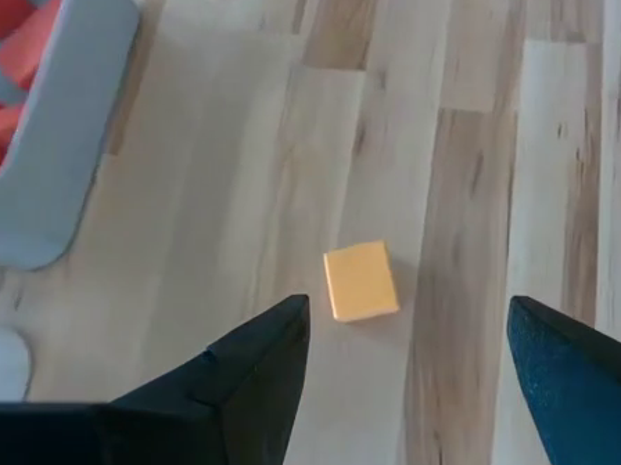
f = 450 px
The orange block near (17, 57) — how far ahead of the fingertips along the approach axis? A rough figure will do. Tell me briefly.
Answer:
Approx. 182 mm.
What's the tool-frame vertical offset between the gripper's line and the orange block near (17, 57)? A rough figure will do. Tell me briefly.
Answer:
You need 68 mm up.
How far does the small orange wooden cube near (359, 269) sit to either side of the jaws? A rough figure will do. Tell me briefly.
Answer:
18 mm left, roughly.
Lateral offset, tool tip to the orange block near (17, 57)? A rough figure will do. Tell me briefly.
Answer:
220 mm left, roughly.
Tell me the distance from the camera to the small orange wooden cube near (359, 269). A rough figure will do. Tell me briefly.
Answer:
About 199 mm.
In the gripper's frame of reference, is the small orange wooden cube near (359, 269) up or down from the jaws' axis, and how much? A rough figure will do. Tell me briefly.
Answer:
You'd move 24 mm down.
